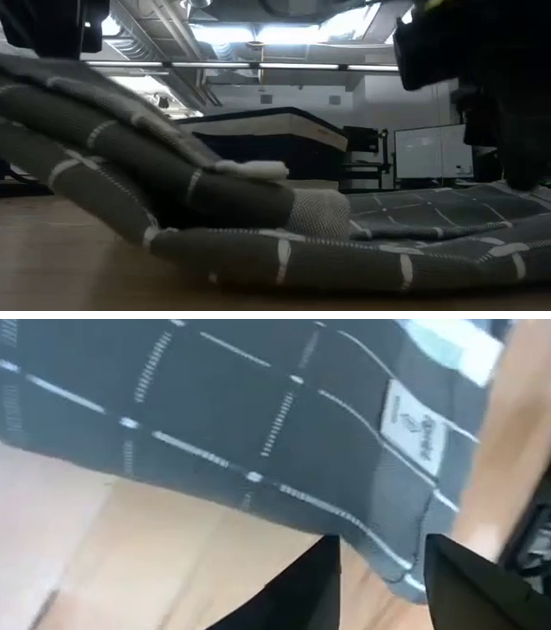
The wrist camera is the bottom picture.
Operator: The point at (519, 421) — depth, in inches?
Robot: Somewhere near 8.5 in.
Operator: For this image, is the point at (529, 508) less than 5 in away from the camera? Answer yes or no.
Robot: no
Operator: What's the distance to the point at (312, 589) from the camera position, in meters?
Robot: I'd estimate 0.072 m.
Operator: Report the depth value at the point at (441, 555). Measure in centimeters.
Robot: It's about 8.5 cm away.
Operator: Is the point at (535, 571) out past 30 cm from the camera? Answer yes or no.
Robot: no
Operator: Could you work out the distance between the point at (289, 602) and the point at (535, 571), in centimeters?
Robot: Roughly 21.4 cm in a straight line.
